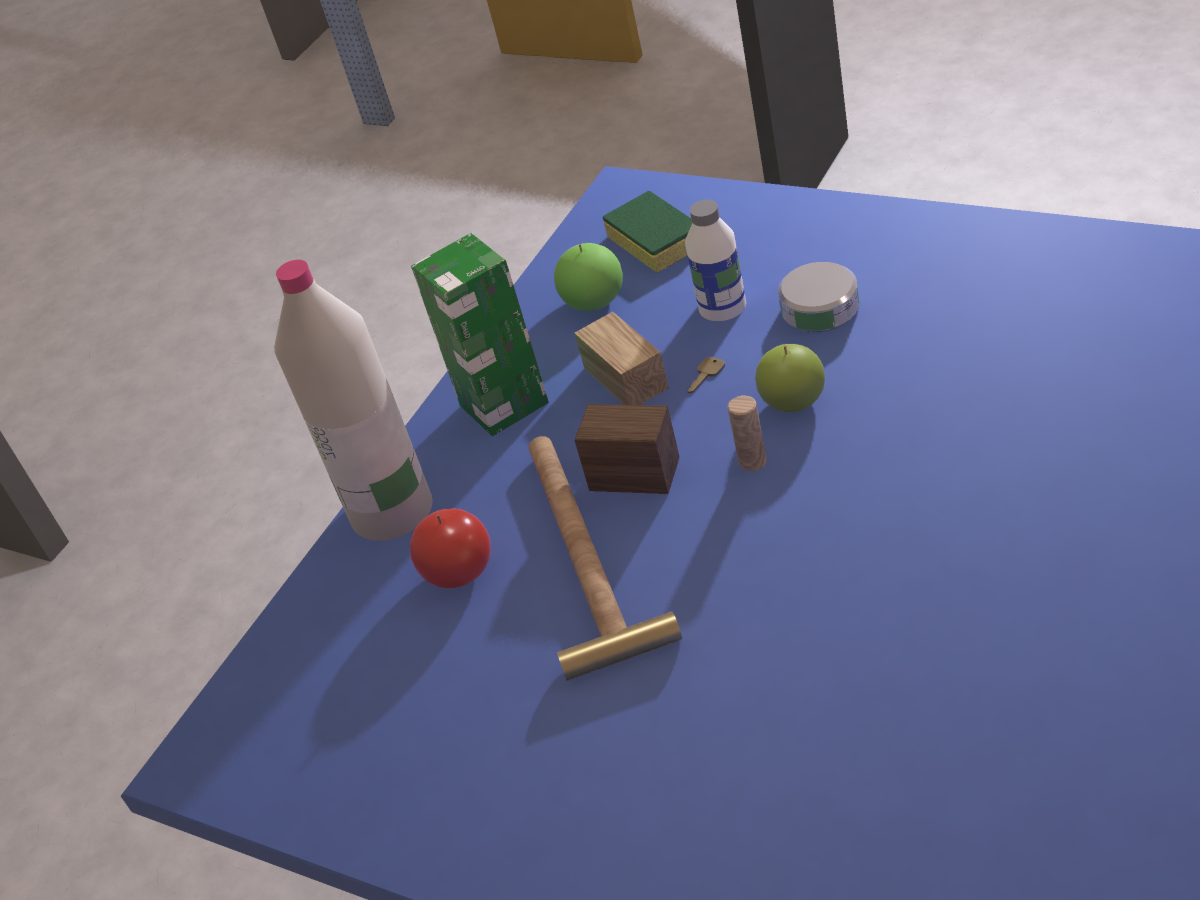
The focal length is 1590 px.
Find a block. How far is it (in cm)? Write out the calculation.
Pixel: (627, 448)
Opposite edges: (576, 447), (677, 449)
Apparent size = sqrt((677 - 576)^2 + (449 - 447)^2) = 101 px
Real size ≈ 10.1 cm
Distance = focal length * real size / apparent size = 1590 * 10.1 / 101 = 159.0 cm
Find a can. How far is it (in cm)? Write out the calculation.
Pixel: (818, 296)
Opposite edges: (780, 303), (857, 290)
Apparent size = sqrt((857 - 780)^2 + (303 - 290)^2) = 78 px
Real size ≈ 8.2 cm
Distance = focal length * real size / apparent size = 1590 * 8.2 / 78 = 167.2 cm
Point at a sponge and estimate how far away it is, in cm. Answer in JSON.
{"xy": [649, 230], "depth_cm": 185.7}
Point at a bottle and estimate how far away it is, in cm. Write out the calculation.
Pixel: (349, 408)
Opposite edges: (303, 416), (386, 380)
Apparent size = sqrt((386 - 303)^2 + (416 - 380)^2) = 90 px
Real size ≈ 8.6 cm
Distance = focal length * real size / apparent size = 1590 * 8.6 / 90 = 151.9 cm
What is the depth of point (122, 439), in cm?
307.9
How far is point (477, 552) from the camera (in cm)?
150.6
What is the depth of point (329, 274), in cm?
334.8
